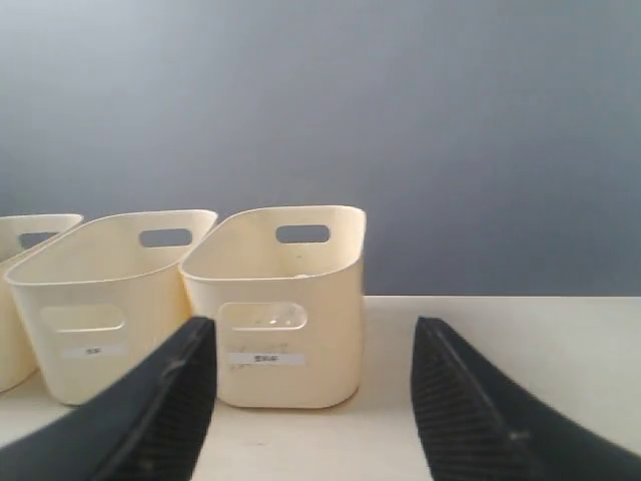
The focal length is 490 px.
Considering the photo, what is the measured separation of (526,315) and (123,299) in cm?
49.1

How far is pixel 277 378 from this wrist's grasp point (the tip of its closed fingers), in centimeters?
36.9

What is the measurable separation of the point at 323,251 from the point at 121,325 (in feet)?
0.926

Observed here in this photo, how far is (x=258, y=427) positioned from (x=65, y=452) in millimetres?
434

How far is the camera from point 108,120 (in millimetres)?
976

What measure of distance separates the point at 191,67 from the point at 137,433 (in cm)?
92.1

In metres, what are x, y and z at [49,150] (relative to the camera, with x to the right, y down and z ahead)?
(-0.551, -0.140, 1.019)

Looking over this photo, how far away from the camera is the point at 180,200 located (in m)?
1.008

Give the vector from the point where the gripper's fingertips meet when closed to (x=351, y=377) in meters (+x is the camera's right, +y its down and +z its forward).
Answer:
(0.032, 0.123, 0.365)

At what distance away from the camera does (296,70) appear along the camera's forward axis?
88.0 cm

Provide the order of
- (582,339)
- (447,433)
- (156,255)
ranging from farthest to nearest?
1. (156,255)
2. (582,339)
3. (447,433)

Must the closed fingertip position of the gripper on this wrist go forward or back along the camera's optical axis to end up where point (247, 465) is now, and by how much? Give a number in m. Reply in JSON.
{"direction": "forward", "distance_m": 0.298}

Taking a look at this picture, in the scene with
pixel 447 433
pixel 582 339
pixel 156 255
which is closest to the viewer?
pixel 447 433

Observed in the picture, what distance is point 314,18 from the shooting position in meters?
0.847

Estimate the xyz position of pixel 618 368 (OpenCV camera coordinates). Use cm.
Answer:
(31.4, 15.6, 52.3)

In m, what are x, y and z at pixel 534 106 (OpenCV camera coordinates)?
(0.362, -0.189, 0.836)

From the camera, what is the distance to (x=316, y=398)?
0.475 m

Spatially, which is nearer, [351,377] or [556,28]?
[351,377]

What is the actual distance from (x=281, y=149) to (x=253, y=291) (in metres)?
0.533

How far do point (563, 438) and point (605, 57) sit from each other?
89.0 cm

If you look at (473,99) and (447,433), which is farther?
(473,99)

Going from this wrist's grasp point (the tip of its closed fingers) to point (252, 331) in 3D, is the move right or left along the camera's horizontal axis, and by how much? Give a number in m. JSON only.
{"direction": "left", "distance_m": 0.060}

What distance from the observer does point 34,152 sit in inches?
40.44

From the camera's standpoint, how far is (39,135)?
1.012 metres

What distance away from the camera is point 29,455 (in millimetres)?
63

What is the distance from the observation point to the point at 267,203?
97.6cm

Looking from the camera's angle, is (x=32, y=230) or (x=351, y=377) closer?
(x=351, y=377)
